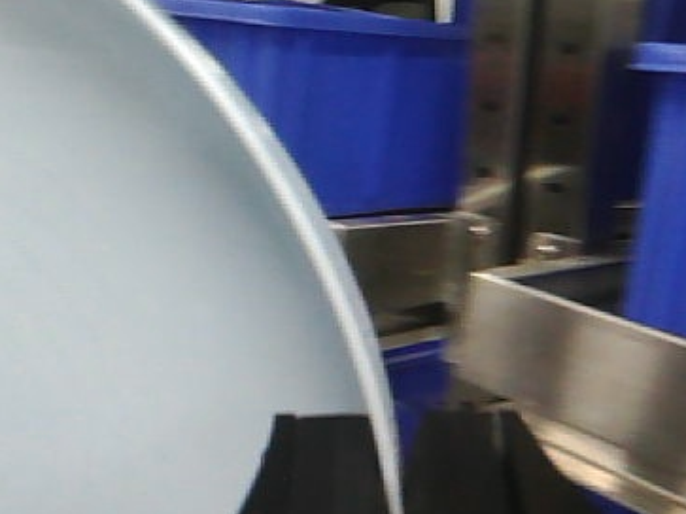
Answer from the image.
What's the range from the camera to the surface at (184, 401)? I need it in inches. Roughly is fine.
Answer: 6 inches.
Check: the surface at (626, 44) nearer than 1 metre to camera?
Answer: Yes.
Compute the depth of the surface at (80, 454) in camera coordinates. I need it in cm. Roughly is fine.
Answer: Looks like 16 centimetres.
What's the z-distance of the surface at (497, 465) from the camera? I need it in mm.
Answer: 103 millimetres or so.
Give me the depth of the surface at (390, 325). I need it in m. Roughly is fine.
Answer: Somewhere near 0.79 metres.
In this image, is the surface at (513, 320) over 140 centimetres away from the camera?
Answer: No.
